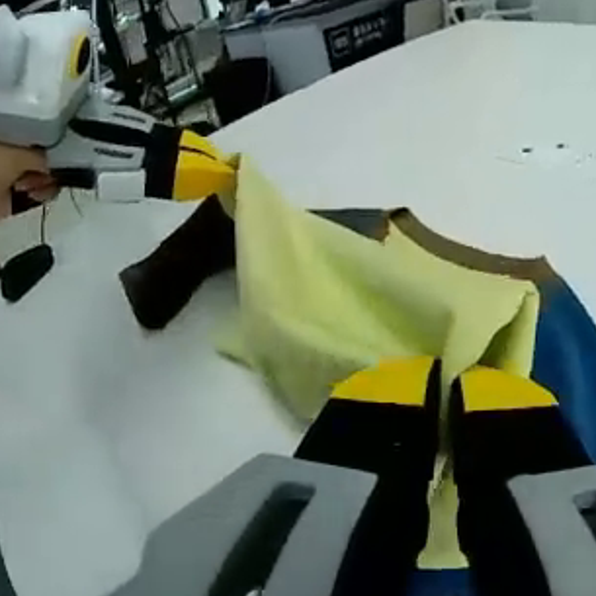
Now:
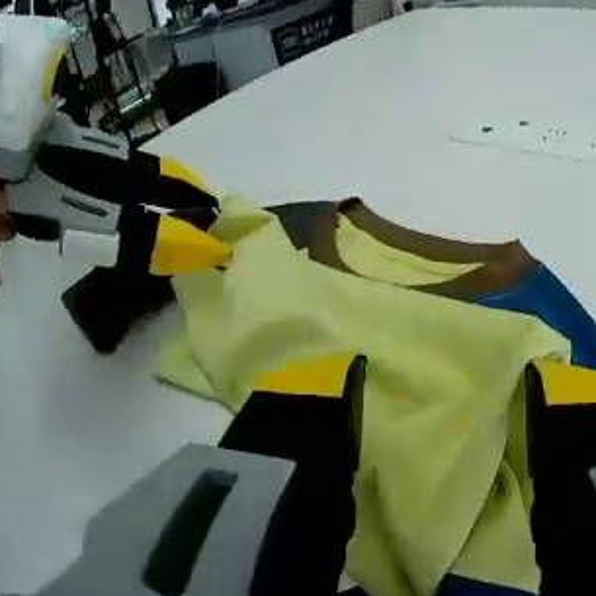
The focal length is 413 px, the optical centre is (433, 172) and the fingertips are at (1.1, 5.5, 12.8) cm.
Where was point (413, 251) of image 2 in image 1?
[451, 259]
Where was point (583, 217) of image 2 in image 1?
out of view
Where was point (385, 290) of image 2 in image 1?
[425, 294]
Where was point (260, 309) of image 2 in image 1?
[311, 304]
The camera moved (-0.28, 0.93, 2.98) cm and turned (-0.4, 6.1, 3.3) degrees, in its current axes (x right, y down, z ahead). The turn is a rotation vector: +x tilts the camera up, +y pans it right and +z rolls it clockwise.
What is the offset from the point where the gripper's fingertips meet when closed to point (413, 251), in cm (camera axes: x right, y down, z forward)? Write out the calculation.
In image 1: (451, 259)
Lens distortion: small
Corrected for the turn = (451, 259) rotated by (0.4, -6.1, -3.3) degrees = (412, 256)
Shift in y = 256 - 251 = 5 px, too small to triangulate
Estimated depth ≈ 24.1 cm
Right of the camera = (x - centre x) * depth / focal length = (413 - 433) * 24.1 / 413 = -1.2 cm
Down from the camera = (y - centre y) * depth / focal length = (251 - 172) * 24.1 / 413 = 4.6 cm
From the fingertips = (right, down, depth) - fingertips = (-1.2, 4.6, 24.1) - (1.1, 5.5, 12.8) = (-2.3, -0.9, 11.3) cm
Between the fingers? no
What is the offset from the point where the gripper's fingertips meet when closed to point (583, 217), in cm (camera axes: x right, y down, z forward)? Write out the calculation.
In image 1: out of view, so can't triangulate
Estimated depth ≈ 24.5 cm
Right of the camera ≈ 9.3 cm
Down from the camera ≈ 2.8 cm
From the fingertips = (right, down, depth) - fingertips = (9.3, 2.8, 24.5) - (1.1, 5.5, 12.8) = (8.2, -2.7, 11.7) cm
Between the fingers? no
